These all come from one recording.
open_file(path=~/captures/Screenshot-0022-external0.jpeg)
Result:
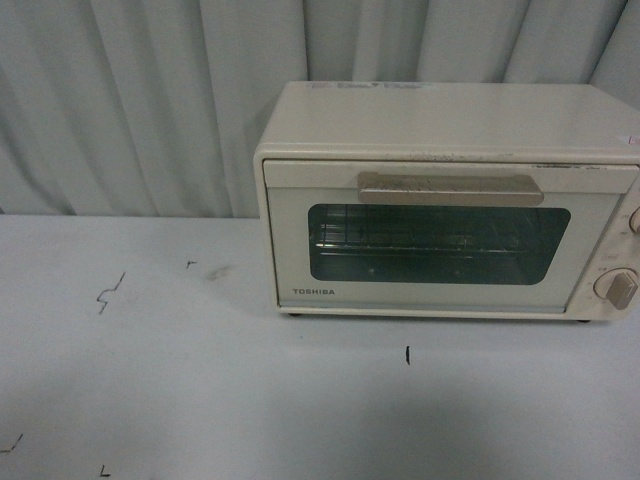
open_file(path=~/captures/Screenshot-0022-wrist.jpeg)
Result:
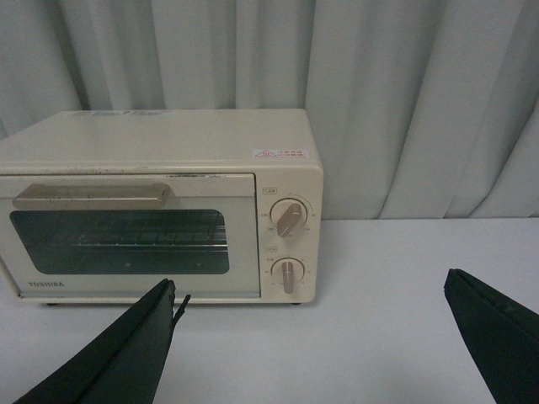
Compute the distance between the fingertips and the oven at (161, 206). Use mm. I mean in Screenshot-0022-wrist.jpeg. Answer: That's about 218mm.
